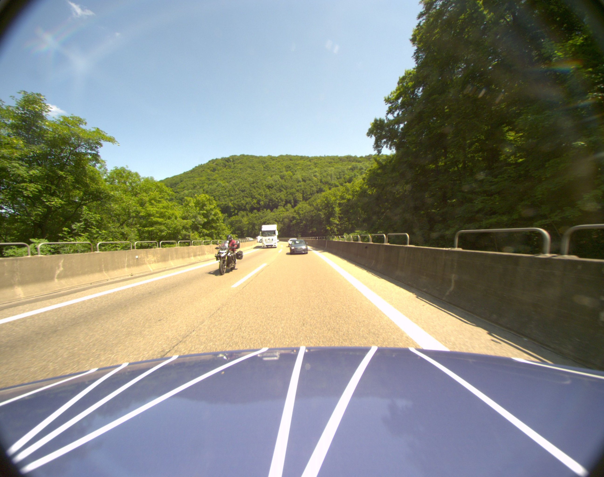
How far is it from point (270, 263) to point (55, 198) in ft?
46.8

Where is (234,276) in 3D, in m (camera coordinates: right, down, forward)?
(-3.09, 1.61, 9.56)

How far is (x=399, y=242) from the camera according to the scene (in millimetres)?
29506

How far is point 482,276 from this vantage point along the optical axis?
3.85 meters

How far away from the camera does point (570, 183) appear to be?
37.8ft

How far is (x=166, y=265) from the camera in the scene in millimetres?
12382

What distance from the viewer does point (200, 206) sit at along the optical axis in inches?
1243

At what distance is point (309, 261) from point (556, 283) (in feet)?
40.9

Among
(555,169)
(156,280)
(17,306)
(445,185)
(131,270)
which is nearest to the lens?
(17,306)

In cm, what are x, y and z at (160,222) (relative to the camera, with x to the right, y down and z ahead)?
(-1418, -184, 2106)

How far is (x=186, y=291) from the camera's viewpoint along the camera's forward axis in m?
7.14

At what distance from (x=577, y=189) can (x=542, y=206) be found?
1885mm

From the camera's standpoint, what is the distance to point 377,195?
37.1 m

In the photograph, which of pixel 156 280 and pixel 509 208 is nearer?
pixel 156 280

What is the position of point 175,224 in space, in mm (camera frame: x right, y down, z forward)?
(-13476, -1681, 22375)

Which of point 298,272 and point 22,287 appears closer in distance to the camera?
point 22,287

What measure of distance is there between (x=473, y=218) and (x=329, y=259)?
1560 centimetres

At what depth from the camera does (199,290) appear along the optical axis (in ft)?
23.3

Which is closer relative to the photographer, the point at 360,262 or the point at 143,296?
the point at 143,296

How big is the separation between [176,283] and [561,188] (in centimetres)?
2057

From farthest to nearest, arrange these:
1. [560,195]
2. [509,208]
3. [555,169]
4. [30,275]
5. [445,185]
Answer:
[445,185]
[509,208]
[560,195]
[555,169]
[30,275]

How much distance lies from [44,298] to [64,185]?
11830mm

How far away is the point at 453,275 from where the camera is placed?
456 centimetres
